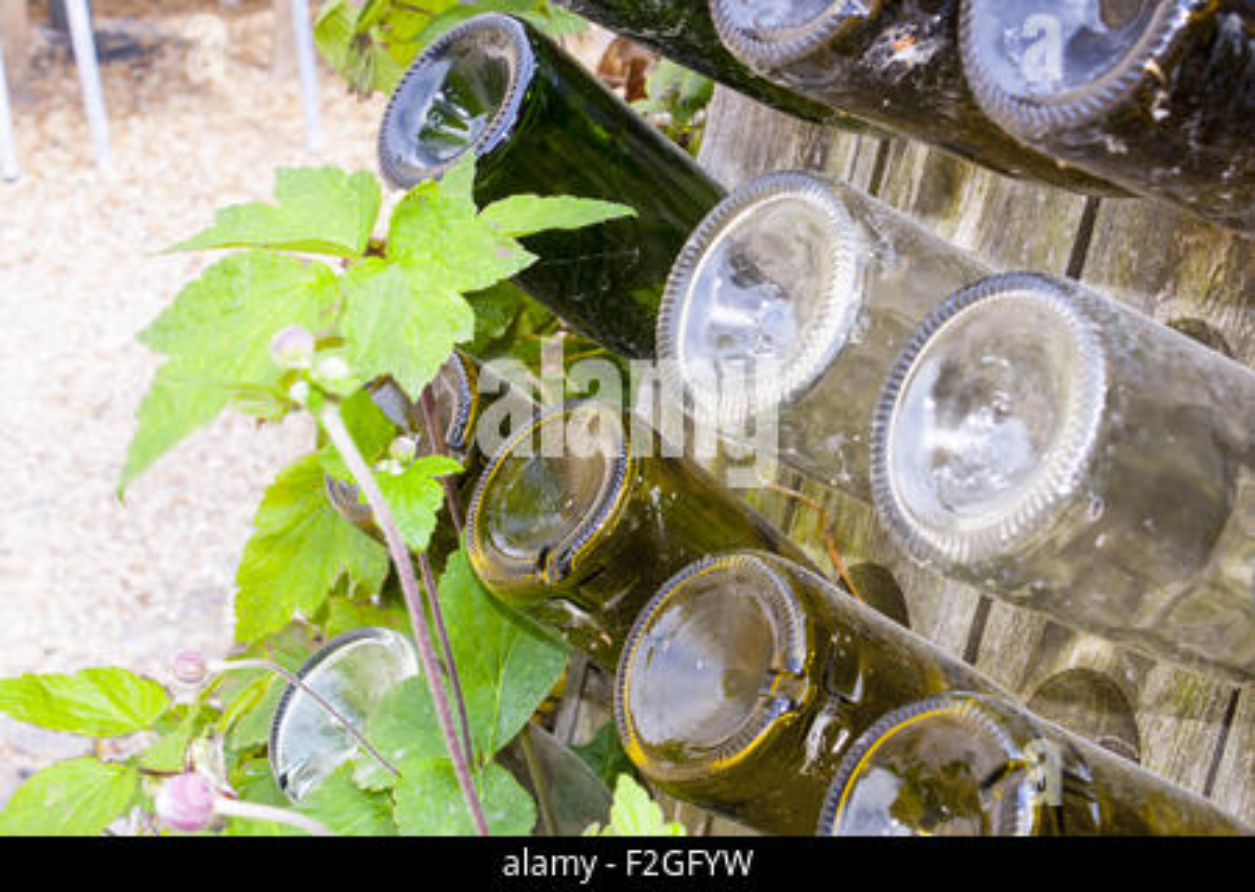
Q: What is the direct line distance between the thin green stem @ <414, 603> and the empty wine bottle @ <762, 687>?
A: 5.0 inches
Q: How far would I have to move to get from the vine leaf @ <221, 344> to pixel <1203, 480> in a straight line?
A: 12.9 inches
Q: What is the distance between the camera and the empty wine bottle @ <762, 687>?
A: 26.5 inches
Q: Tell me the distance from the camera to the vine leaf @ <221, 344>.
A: 26.4 inches
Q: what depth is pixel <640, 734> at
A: 27.8 inches
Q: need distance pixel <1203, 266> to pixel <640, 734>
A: 10.4 inches
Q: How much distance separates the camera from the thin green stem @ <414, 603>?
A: 25.0 inches
